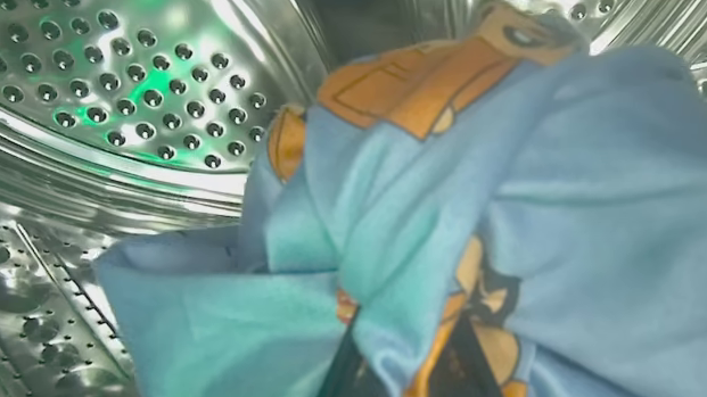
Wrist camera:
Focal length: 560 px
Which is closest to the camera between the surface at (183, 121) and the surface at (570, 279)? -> The surface at (570, 279)
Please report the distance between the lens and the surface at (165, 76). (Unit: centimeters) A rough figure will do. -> Roughly 34cm
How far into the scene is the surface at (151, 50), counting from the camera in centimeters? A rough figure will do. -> Roughly 32cm
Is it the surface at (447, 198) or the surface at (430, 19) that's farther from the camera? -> The surface at (430, 19)
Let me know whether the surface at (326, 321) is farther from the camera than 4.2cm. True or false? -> True
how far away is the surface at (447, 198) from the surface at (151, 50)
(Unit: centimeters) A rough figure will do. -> Roughly 29cm
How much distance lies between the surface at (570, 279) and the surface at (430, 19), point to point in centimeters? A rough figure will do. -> Roughly 23cm
